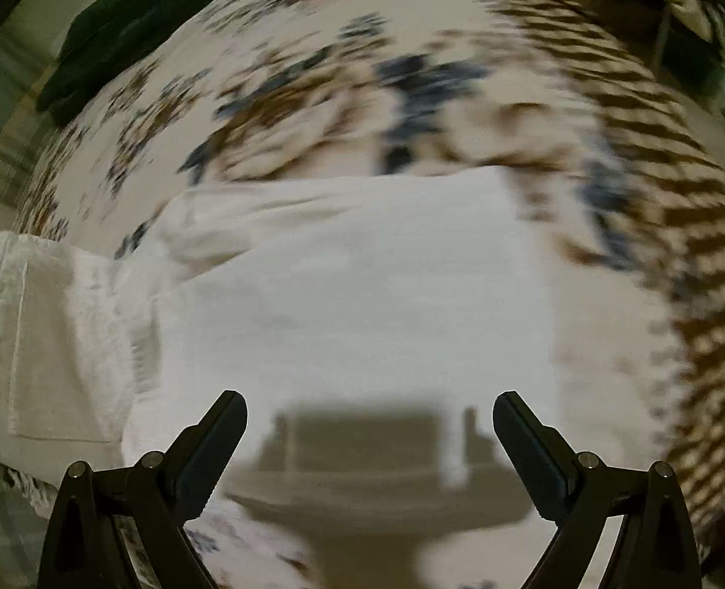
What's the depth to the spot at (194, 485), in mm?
About 61 mm.
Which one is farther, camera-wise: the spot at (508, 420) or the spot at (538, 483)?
The spot at (508, 420), I'd say.
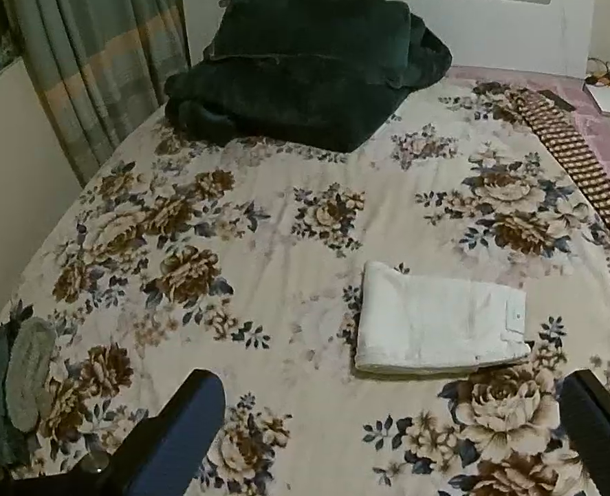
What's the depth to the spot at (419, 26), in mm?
About 1431 mm.
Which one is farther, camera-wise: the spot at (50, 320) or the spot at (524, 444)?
The spot at (50, 320), I'd say.
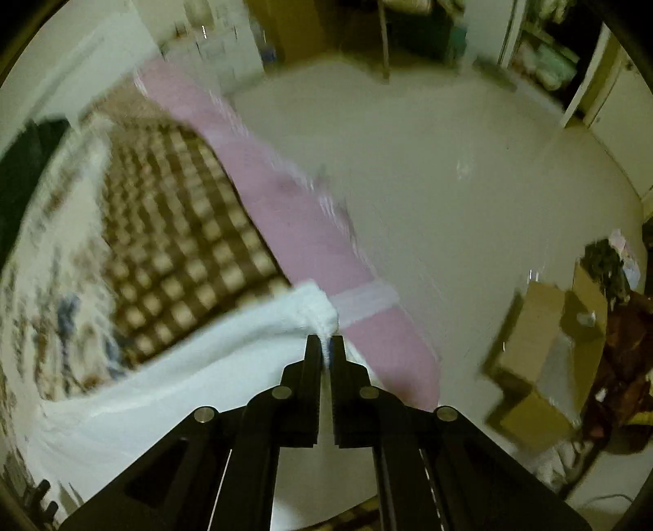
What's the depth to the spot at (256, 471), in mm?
About 45 mm.
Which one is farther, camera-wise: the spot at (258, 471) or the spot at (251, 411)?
The spot at (251, 411), I'd say.
